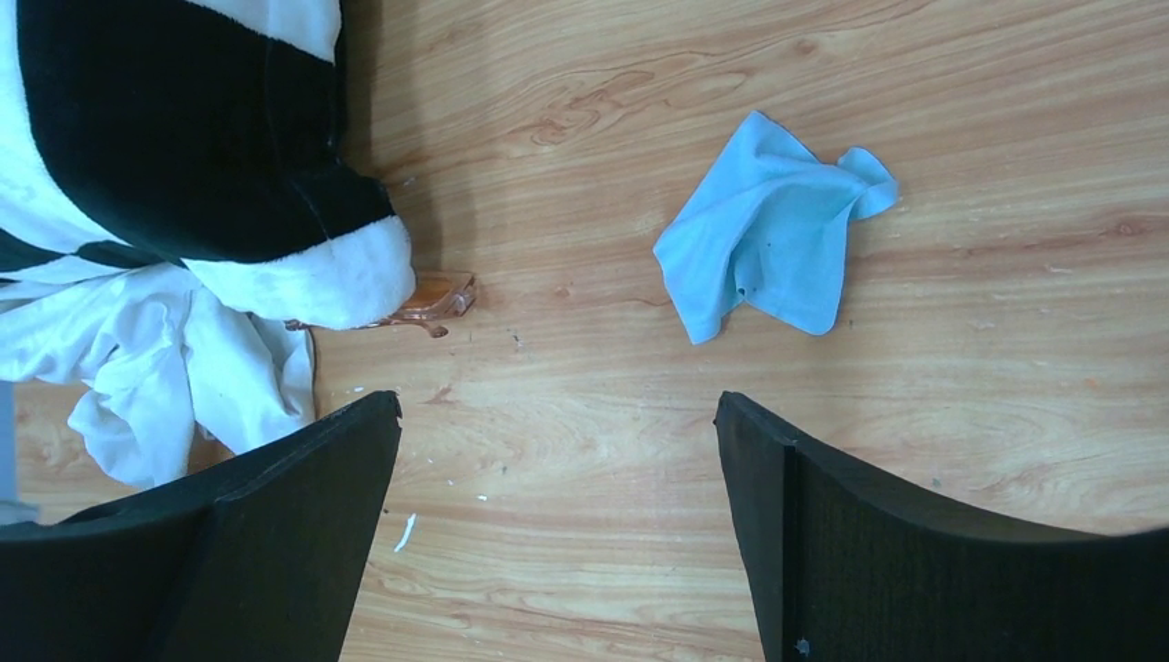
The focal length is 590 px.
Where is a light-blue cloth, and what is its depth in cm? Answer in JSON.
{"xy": [753, 244], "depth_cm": 29.4}
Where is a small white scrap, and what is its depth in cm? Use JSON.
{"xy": [411, 517], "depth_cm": 40.5}
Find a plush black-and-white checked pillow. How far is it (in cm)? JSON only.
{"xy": [173, 97], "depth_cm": 30.3}
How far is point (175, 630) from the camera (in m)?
0.07
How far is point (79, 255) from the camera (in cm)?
41.1
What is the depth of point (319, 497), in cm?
10.4
